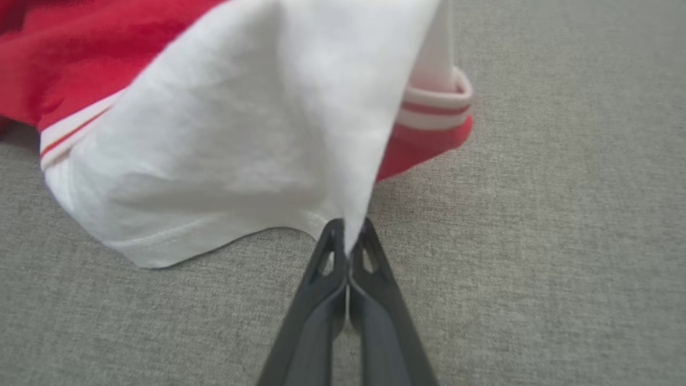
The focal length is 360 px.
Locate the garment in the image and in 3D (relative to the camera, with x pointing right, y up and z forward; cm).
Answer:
(256, 123), at (-2.2, 1.7, 9.0)

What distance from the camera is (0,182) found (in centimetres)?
15.7

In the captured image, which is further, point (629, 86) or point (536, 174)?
point (629, 86)

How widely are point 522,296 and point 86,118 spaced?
0.516 feet

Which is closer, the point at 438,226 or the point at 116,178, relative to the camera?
the point at 116,178

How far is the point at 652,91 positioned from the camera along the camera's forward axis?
16.9 centimetres

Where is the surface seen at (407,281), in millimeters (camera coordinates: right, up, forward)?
(22, -31, 123)

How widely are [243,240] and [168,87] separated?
6.6 centimetres

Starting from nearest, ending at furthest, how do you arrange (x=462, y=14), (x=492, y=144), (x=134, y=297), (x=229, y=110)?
(x=229, y=110) < (x=134, y=297) < (x=492, y=144) < (x=462, y=14)

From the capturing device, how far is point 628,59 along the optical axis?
0.184 meters

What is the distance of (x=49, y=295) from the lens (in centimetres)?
13.0

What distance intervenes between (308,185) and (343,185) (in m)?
0.023

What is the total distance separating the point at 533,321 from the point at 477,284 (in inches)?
0.79

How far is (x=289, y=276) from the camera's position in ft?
0.416

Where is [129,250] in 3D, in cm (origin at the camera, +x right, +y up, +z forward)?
(-7.4, -2.0, 12.2)

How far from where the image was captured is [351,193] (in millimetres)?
81

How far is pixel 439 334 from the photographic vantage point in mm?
114

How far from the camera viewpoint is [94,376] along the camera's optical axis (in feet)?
0.380
